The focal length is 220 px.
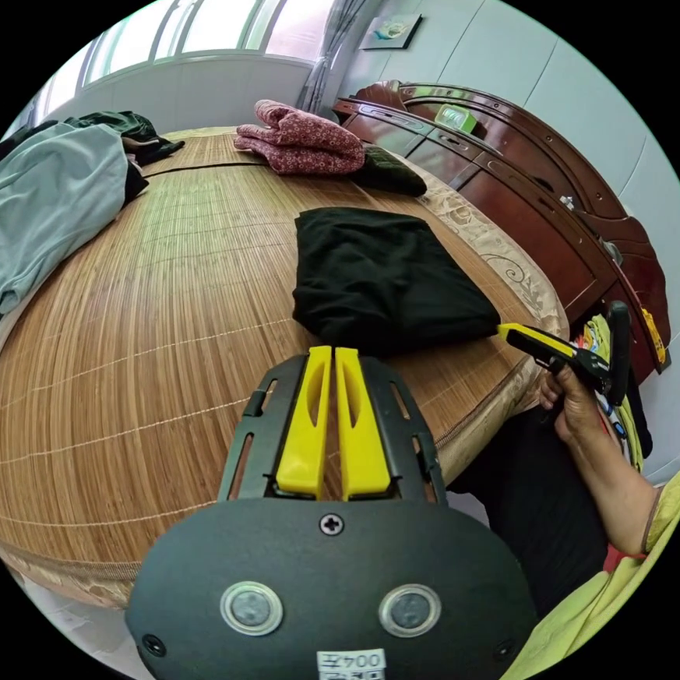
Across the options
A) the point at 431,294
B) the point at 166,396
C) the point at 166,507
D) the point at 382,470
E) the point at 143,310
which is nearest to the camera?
the point at 382,470

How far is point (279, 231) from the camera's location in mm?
353

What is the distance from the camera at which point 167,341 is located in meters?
0.190

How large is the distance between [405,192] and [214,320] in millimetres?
849

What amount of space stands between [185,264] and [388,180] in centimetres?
73.3

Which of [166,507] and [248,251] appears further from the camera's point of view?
[248,251]

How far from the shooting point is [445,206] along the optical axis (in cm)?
73.1

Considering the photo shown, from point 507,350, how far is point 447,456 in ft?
0.889

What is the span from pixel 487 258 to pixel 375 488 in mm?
807

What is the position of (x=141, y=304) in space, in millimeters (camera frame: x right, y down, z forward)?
(-244, -49, 202)

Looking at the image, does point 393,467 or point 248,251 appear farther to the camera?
point 248,251

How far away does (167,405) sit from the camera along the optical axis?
0.515 feet

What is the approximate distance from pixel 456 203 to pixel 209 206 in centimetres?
86.0

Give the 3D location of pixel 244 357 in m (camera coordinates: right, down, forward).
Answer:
(-0.096, 0.017, 0.210)

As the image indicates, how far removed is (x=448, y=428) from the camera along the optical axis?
22.5cm

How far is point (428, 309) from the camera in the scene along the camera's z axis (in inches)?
10.35

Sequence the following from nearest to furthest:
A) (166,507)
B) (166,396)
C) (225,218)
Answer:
(166,507), (166,396), (225,218)

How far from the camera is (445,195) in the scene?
2.449 feet

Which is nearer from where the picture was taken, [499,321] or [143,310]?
[143,310]

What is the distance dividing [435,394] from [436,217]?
2.316ft

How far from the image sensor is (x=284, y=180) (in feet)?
1.663

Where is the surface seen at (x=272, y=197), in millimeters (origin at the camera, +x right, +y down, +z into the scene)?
(-149, -325, 428)

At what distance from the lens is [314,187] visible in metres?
0.525
